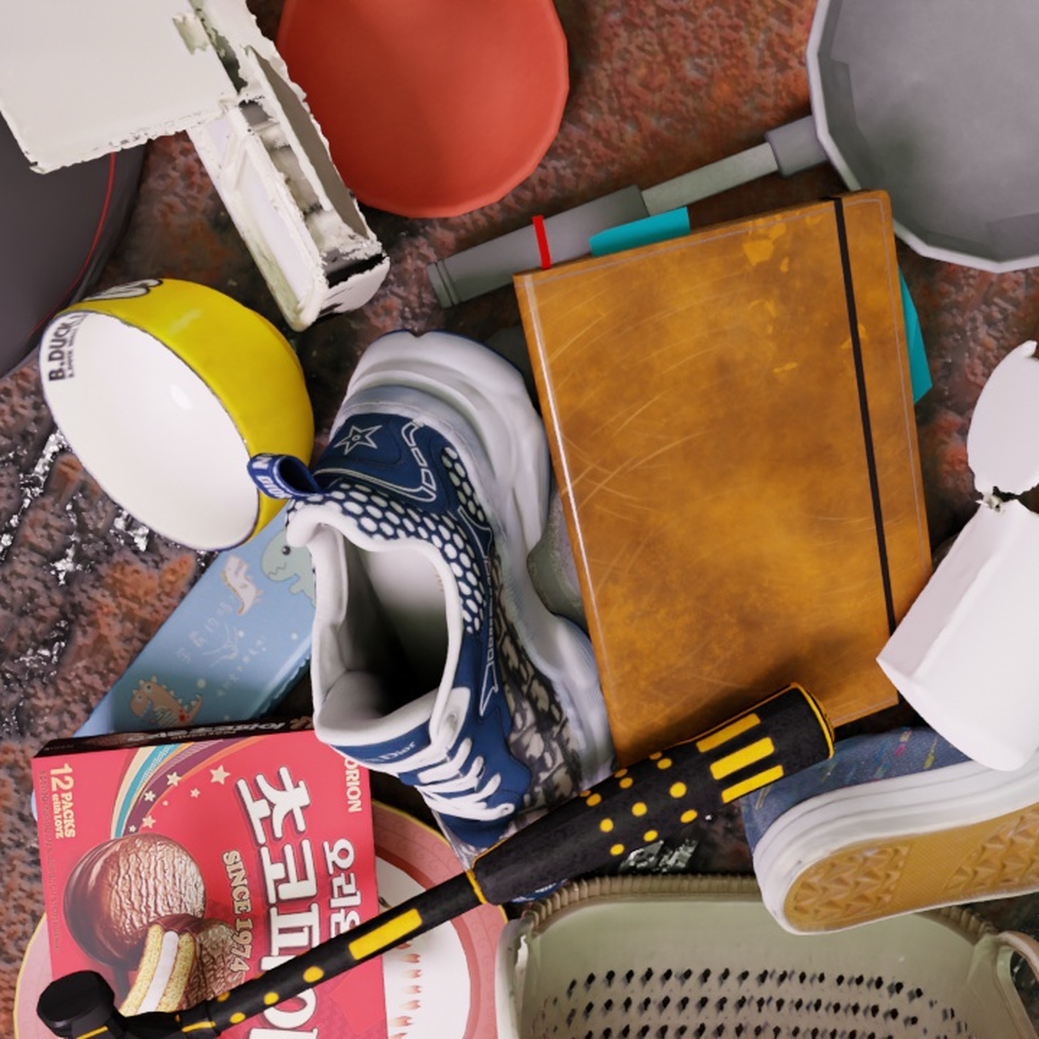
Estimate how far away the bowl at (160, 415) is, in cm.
56.2
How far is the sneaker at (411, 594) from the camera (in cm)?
53.9
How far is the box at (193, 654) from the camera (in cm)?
60.4
